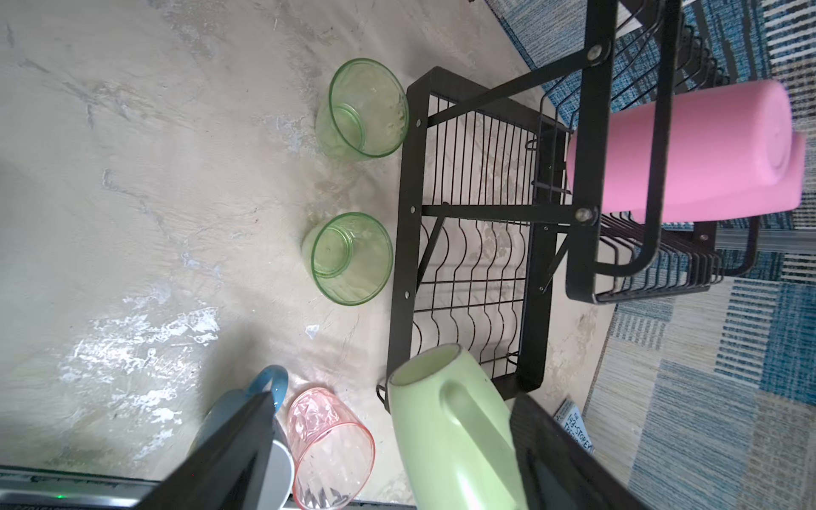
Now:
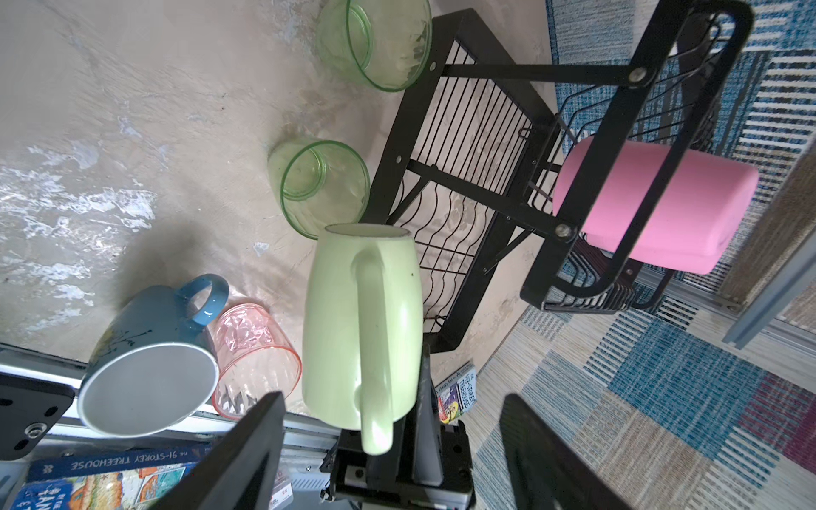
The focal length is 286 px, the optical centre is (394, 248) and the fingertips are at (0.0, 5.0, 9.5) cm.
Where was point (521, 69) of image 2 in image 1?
[492, 92]
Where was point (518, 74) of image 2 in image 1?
[492, 97]
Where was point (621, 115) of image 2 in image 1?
[596, 93]
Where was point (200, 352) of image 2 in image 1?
[273, 445]
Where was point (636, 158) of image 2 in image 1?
[628, 124]
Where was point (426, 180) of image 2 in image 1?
[442, 218]
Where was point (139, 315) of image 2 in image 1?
[218, 423]
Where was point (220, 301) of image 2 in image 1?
[282, 389]
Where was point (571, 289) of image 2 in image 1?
[616, 270]
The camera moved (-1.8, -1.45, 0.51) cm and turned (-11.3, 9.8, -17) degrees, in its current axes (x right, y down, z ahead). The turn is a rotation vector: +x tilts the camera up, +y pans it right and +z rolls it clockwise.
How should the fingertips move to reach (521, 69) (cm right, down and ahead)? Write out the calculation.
In image 1: (492, 92)
Lens distortion: small, but non-square pixels can throw off triangulation
Depth by eye ≈ 23.3 cm
Right of the camera ≈ 10.4 cm
Down from the camera ≈ -13.7 cm
Offset = (right, down, depth) - fingertips = (10.4, -13.7, 23.3) - (0.0, 5.0, 9.5) = (10.4, -18.7, 13.8) cm
Is that point where the fingertips would close? no
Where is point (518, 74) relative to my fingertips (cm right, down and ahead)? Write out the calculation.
In image 1: (492, 97)
Lens distortion: small, but non-square pixels can throw off triangulation
Depth by eye ≈ 23.4 cm
Right of the camera ≈ 10.2 cm
Down from the camera ≈ -13.4 cm
Offset = (right, down, depth) - fingertips = (10.2, -13.4, 23.4) - (0.0, 5.0, 9.5) = (10.2, -18.4, 13.9) cm
Is that point where the fingertips would close? no
